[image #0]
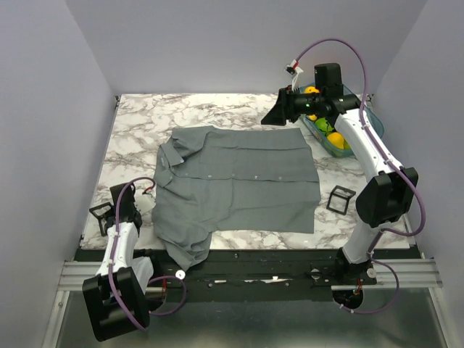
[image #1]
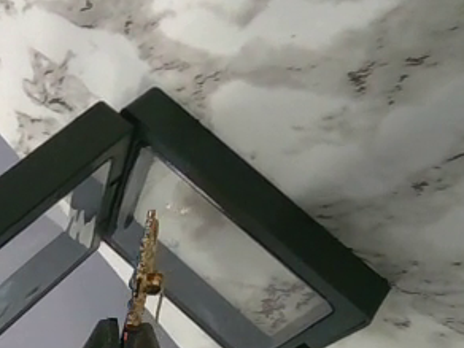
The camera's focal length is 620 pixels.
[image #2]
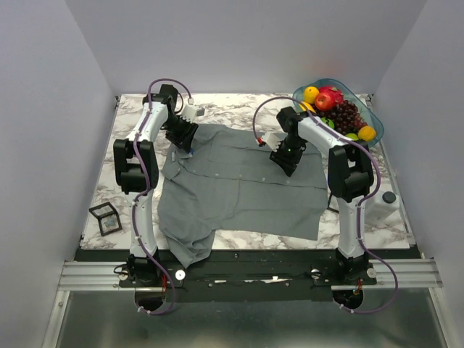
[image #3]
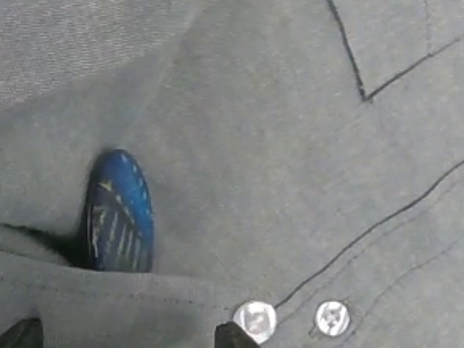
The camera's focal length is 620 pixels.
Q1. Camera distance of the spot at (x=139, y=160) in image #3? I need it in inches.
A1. 6.6 inches.

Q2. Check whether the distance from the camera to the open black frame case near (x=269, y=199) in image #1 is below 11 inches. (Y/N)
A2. Y.

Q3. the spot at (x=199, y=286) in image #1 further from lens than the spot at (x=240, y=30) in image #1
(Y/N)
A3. Y.

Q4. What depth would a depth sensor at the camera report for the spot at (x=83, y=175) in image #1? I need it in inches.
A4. 5.1 inches.

